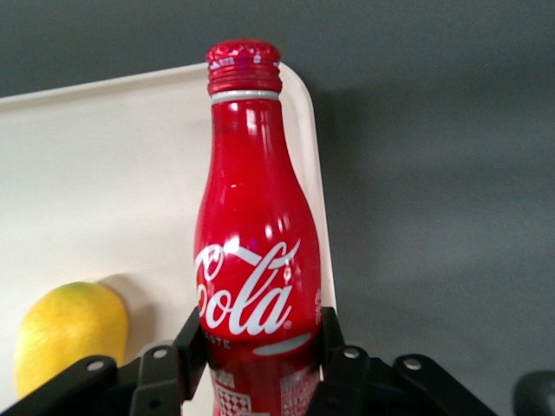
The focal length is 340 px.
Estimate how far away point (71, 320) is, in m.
0.182
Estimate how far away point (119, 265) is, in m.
0.218
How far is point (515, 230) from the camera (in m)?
0.192
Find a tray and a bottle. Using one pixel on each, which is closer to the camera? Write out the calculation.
Tray: at (105, 159), depth ≈ 21.2 cm
Bottle: at (257, 253), depth ≈ 11.1 cm
Compare the depths: 11.1 < 21.2
Closer: bottle
